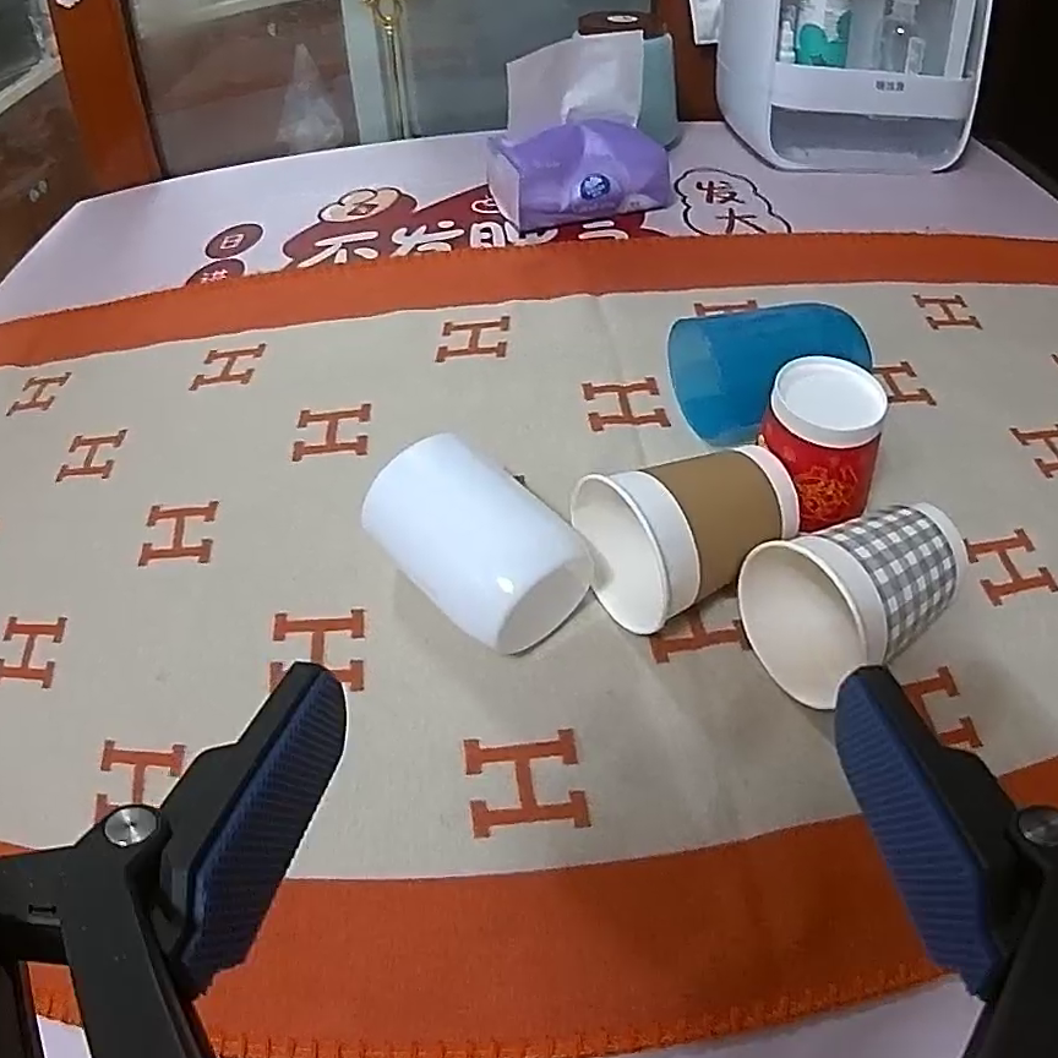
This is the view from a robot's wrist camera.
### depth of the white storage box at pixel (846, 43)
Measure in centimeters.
61.8 centimeters.

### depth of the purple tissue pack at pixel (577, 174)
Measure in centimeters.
58.1 centimeters.

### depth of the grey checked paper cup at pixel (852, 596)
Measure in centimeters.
26.5 centimeters.

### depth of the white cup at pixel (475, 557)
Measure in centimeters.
30.1 centimeters.

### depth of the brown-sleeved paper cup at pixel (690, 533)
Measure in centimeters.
29.6 centimeters.

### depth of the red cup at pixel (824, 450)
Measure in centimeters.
32.1 centimeters.

